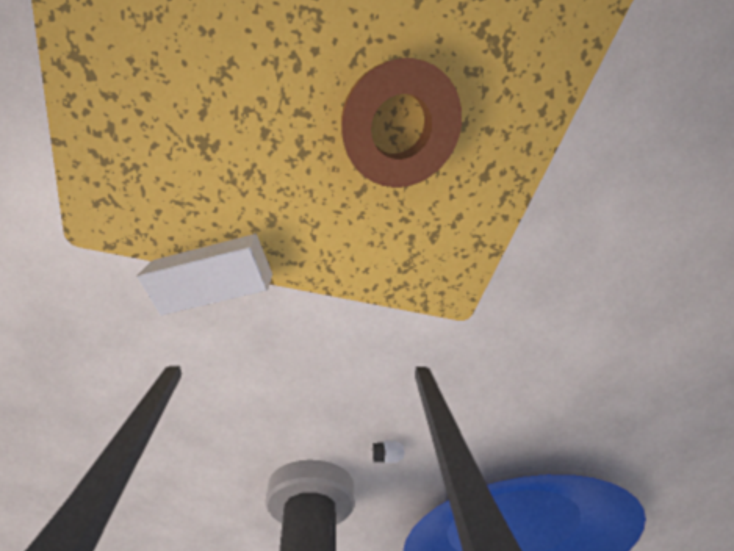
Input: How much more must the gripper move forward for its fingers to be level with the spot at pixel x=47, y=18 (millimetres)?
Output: 136 millimetres
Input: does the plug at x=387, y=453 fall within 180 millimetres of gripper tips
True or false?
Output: False
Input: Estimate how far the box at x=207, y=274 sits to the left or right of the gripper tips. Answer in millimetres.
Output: Left: 68 millimetres
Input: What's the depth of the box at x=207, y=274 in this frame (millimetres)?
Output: 227 millimetres
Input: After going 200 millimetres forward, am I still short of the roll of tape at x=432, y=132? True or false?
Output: False
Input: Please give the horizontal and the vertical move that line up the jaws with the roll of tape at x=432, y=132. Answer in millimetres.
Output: Right: 64 millimetres, up: 57 millimetres
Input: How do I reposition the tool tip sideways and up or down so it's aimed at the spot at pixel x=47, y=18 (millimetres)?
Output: Left: 131 millimetres, up: 108 millimetres
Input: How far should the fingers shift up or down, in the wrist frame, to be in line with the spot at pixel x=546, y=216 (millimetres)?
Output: Up: 3 millimetres
